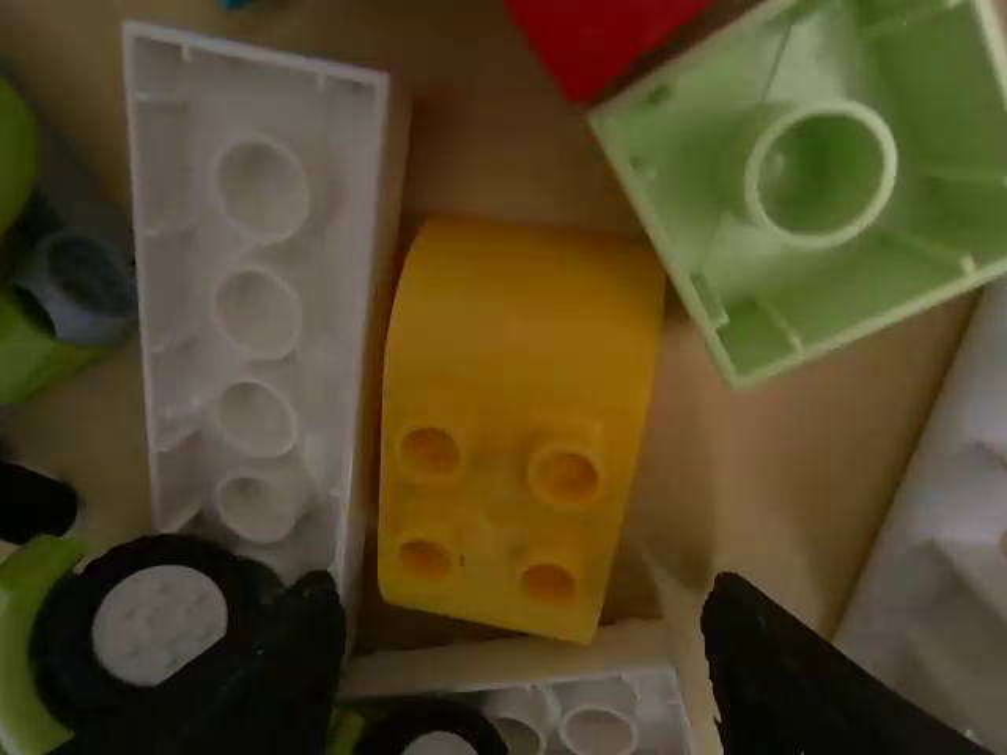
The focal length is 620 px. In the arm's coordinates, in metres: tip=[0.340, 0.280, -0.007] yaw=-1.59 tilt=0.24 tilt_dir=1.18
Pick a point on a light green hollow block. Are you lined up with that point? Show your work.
Light green hollow block: pixel (812, 172)
Spot straight below the gripper: (520, 606)
Gap right in the image ≈ 0.033 m
Gap up in the image ≈ 0.064 m
Image right, in the arm's axes = (cos(yaw), sin(yaw)) = (cos(-1.59), sin(-1.59)) = (-0.019, -1.000)
Image up, in the arm's axes = (-sin(yaw), cos(yaw)) = (1.000, -0.019)
Move = gap right * image right + gap up * image up = 0.033 * (-0.019, -1.000) + 0.064 * (1.000, -0.019) = (0.063, -0.034) m
Target = tip + move = (0.340, 0.280) + (0.063, -0.034) = (0.403, 0.246) m
Distance to move = sqrt(0.063^2 + (-0.034)^2) = 0.072 m
Lined up (within 0.02 m)? 0.072 >= 0.02, so no
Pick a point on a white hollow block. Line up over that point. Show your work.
White hollow block: pixel (258, 299)
Spot straight below the gripper: (520, 606)
Gap right in the image ≈ -0.035 m
Gap up in the image ≈ 0.047 m
Image right, in the arm's axes = (cos(yaw), sin(yaw)) = (cos(-1.59), sin(-1.59)) = (-0.019, -1.000)
Image up, in the arm's axes = (-sin(yaw), cos(yaw)) = (1.000, -0.019)
Move = gap right * image right + gap up * image up = -0.035 * (-0.019, -1.000) + 0.047 * (1.000, -0.019) = (0.048, 0.034) m
Target = tip + move = (0.340, 0.280) + (0.048, 0.034) = (0.388, 0.314) m
Distance to move = sqrt(0.048^2 + 0.034^2) = 0.059 m
Lined up already (within 0.02 m)? 0.059 >= 0.02, so no
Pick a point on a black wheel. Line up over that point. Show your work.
Black wheel: pixel (151, 622)
Spot straight below the gripper: (520, 606)
Gap right in the image ≈ -0.047 m
Gap up in the image ≈ 0.006 m, ignoring height (the point only appears below the landing spot because of the viewpoint)
Image right, in the arm's axes = (cos(yaw), sin(yaw)) = (cos(-1.59), sin(-1.59)) = (-0.019, -1.000)
Image up, in the arm's axes = (-sin(yaw), cos(yaw)) = (1.000, -0.019)
Move = gap right * image right + gap up * image up = -0.047 * (-0.019, -1.000) + 0.006 * (1.000, -0.019) = (0.007, 0.047) m
Target = tip + move = (0.340, 0.280) + (0.007, 0.047) = (0.347, 0.327) m
Distance to move = sqrt(0.007^2 + 0.047^2) = 0.048 m
Lined up already (within 0.02 m)? 0.048 >= 0.02, so no
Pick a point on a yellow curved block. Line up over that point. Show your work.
Yellow curved block: pixel (510, 364)
Spot straight below the gripper: (520, 606)
Gap right in the image ≈ 0.001 m
Gap up in the image ≈ 0.043 m
Image right, in the arm's axes = (cos(yaw), sin(yaw)) = (cos(-1.59), sin(-1.59)) = (-0.019, -1.000)
Image up, in the arm's axes = (-sin(yaw), cos(yaw)) = (1.000, -0.019)
Move = gap right * image right + gap up * image up = 0.001 * (-0.019, -1.000) + 0.043 * (1.000, -0.019) = (0.043, -0.002) m
Target = tip + move = (0.340, 0.280) + (0.043, -0.002) = (0.383, 0.278) m
Distance to move = sqrt(0.043^2 + (-0.002)^2) = 0.043 m
Lined up already (within 0.02 m)? 0.043 >= 0.02, so no
